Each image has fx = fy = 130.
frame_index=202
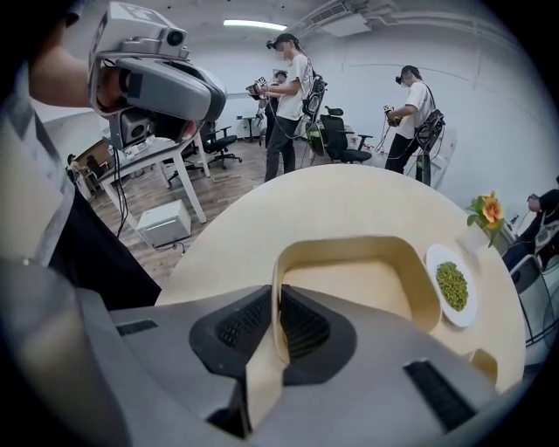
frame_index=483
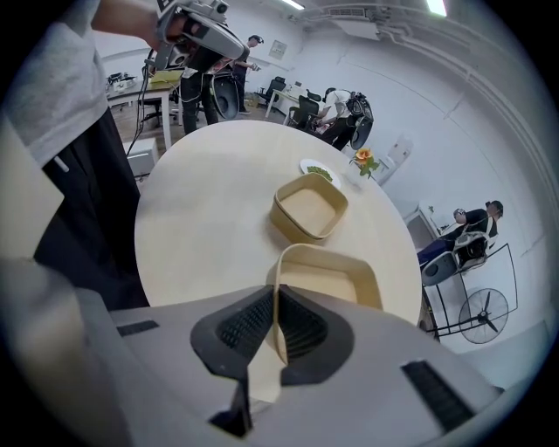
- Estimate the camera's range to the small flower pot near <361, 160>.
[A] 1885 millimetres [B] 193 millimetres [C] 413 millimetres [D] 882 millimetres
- C
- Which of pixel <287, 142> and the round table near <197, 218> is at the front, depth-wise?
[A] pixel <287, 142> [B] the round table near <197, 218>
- B
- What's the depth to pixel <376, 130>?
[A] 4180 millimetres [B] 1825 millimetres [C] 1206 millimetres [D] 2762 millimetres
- B
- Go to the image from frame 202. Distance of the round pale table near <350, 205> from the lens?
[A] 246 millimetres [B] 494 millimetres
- A
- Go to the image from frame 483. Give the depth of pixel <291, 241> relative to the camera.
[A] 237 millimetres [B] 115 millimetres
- A
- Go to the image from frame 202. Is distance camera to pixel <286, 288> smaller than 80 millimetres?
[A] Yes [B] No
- B
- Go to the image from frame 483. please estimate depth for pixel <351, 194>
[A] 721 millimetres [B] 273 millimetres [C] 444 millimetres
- C
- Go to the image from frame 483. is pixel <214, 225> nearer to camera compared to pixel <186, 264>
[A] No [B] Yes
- A
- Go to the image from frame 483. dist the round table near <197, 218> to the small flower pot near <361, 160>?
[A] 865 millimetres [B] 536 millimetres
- B
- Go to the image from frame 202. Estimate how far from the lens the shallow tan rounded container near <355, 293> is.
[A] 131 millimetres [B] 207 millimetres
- A
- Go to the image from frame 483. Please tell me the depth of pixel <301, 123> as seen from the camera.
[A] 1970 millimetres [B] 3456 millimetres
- A
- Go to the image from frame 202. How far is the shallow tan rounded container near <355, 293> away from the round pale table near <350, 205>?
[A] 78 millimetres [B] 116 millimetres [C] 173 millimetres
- C
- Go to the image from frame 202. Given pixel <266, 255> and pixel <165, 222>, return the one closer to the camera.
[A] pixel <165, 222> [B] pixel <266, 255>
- B
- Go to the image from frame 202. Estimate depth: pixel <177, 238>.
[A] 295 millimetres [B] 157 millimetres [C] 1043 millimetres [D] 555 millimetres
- C
